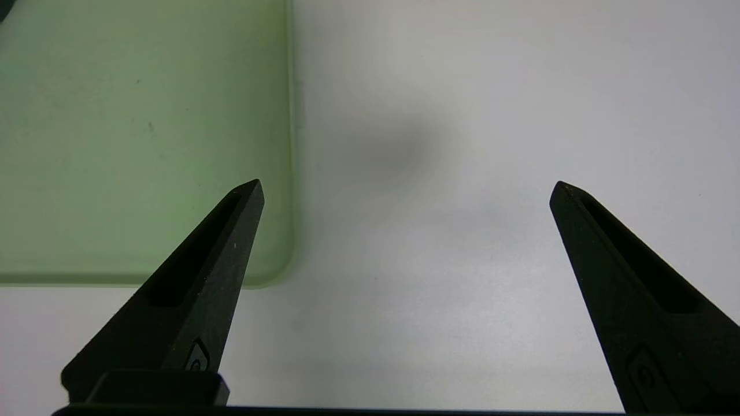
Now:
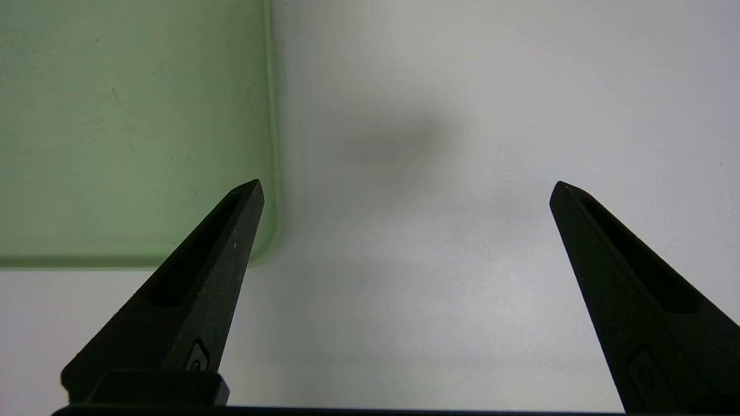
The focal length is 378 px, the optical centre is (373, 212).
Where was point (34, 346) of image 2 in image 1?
[65, 358]
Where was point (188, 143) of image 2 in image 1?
[215, 172]
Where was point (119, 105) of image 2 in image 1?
[154, 137]
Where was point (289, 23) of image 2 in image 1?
[308, 66]
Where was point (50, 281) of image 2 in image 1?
[83, 296]
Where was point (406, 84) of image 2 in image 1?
[412, 120]
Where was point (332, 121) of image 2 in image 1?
[346, 153]
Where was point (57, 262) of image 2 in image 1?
[91, 279]
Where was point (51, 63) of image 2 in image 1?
[97, 100]
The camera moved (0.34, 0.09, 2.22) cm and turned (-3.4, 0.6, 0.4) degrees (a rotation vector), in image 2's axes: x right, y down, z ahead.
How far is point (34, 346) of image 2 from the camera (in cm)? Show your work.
Match in image 1: (65, 358)
Lens distortion: small
Corrected for the turn = (65, 358) rotated by (3.4, -0.6, -0.4) degrees = (66, 336)
Shift in x = 66 - 34 = 32 px
Pixels from centre = 66 - 373 = -307 px
Depth = (focal length * move right - pixels from centre * move ahead) / shift = (378 * 0.34 - (-307) * 2.22) / 32 = (128.52 - (-681.54)) / 32 = 810.06 / 32 = 25.3 cm
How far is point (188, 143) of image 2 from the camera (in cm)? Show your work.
Match in image 1: (215, 172)
Lens distortion: small
Corrected for the turn = (215, 172) rotated by (3.4, -0.6, -0.4) degrees = (209, 150)
Shift in x = 209 - 188 = 21 px
Pixels from centre = 209 - 373 = -164 px
Depth = (focal length * move right - pixels from centre * move ahead) / shift = (378 * 0.34 - (-164) * 2.22) / 21 = (128.52 - (-364.08)) / 21 = 492.6 / 21 = 23.5 cm
